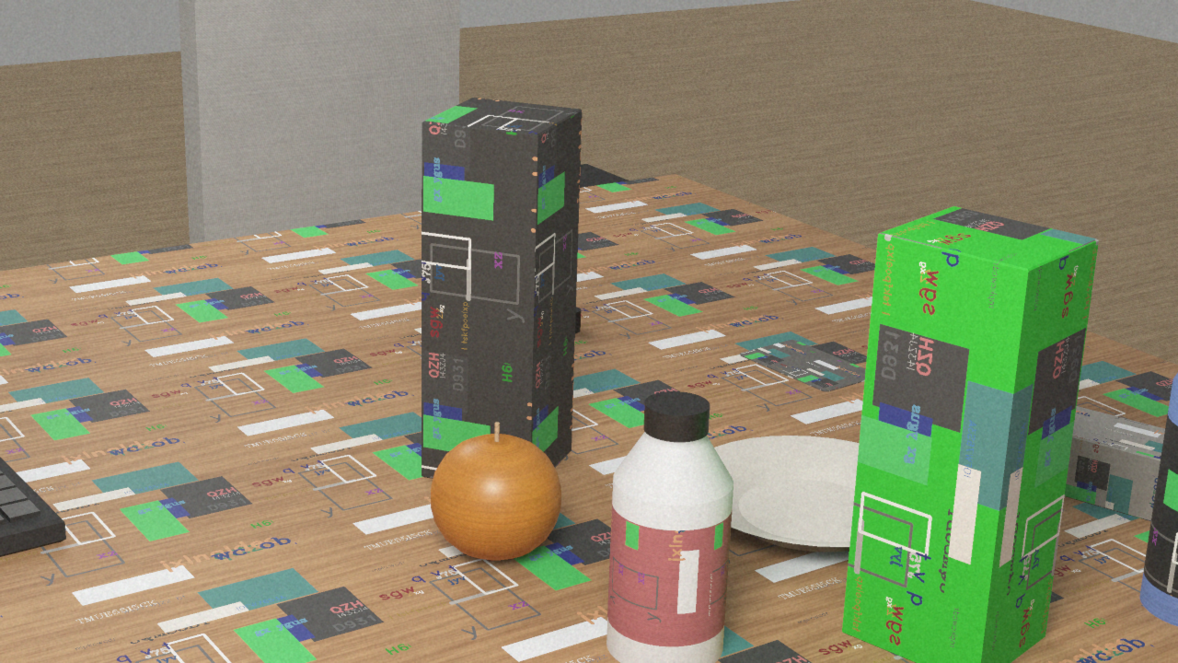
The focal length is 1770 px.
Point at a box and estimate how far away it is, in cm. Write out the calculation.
Location: (965, 435)
Edge pixels: (861, 424), (1069, 452)
Size in the image = sqrt((1069 - 861)**2 + (452 - 424)**2) = 210 px
Real size ~ 9.9 cm
Distance from the camera = focal length * real size / size in the image = 1770 * 9.9 / 210 = 83.4 cm
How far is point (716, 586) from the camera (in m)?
0.82
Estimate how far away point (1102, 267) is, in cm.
365.3
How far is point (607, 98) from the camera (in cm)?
505.5
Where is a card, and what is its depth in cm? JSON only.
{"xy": [807, 365], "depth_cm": 121.8}
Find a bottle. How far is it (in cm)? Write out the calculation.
Location: (670, 539)
Edge pixels: (611, 525), (730, 531)
Size in the image = sqrt((730 - 611)**2 + (531 - 525)**2) = 119 px
Real size ~ 5.5 cm
Distance from the camera = focal length * real size / size in the image = 1770 * 5.5 / 119 = 81.8 cm
